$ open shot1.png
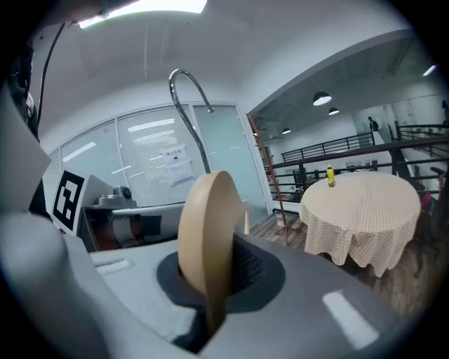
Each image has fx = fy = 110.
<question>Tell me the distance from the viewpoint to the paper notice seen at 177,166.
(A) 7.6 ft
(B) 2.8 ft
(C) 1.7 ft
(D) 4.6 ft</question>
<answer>(D) 4.6 ft</answer>
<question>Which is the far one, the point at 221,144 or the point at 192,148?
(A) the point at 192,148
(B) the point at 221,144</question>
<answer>(B) the point at 221,144</answer>
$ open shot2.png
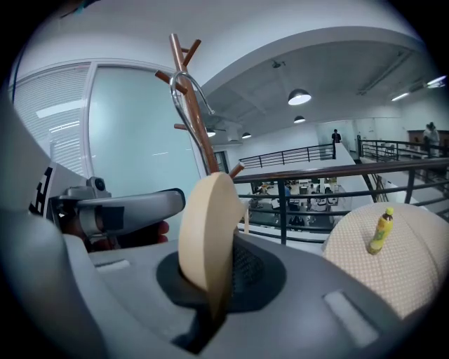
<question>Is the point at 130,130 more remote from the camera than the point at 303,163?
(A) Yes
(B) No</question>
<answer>(B) No</answer>
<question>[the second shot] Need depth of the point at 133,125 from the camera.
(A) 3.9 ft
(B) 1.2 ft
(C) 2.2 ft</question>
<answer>(C) 2.2 ft</answer>
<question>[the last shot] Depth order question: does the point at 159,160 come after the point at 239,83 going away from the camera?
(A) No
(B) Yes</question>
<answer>(A) No</answer>
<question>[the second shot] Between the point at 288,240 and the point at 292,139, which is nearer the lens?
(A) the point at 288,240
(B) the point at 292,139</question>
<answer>(A) the point at 288,240</answer>
